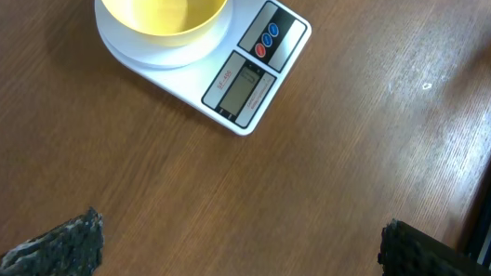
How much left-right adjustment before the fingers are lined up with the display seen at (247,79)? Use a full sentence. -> The left/right displacement of the display seen at (247,79) relative to the tool tip is 1 mm right.
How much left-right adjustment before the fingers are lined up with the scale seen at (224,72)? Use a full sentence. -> The left/right displacement of the scale seen at (224,72) relative to the tool tip is 23 mm left.
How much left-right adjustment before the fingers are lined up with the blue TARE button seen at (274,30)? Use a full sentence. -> The left/right displacement of the blue TARE button seen at (274,30) relative to the tool tip is 31 mm right.
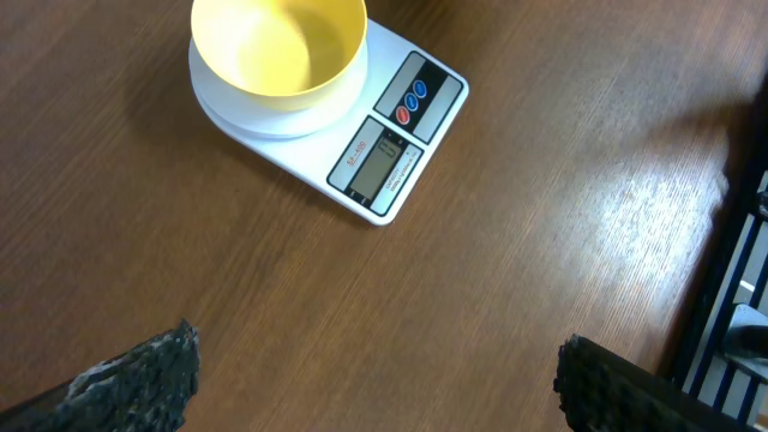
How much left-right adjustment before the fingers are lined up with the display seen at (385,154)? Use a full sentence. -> The left/right displacement of the display seen at (385,154) relative to the tool tip is 1 mm right.
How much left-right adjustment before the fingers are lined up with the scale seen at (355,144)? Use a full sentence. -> The left/right displacement of the scale seen at (355,144) relative to the tool tip is 23 mm left.
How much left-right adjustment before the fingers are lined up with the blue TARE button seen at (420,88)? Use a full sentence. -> The left/right displacement of the blue TARE button seen at (420,88) relative to the tool tip is 31 mm right.
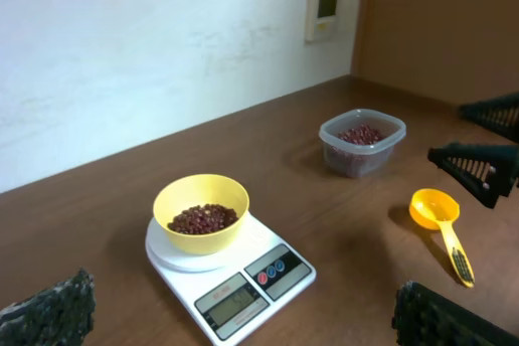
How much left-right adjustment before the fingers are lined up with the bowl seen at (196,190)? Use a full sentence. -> The left/right displacement of the bowl seen at (196,190) relative to the tool tip is 75 mm left.
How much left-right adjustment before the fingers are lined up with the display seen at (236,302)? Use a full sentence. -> The left/right displacement of the display seen at (236,302) relative to the tool tip is 15 mm left.
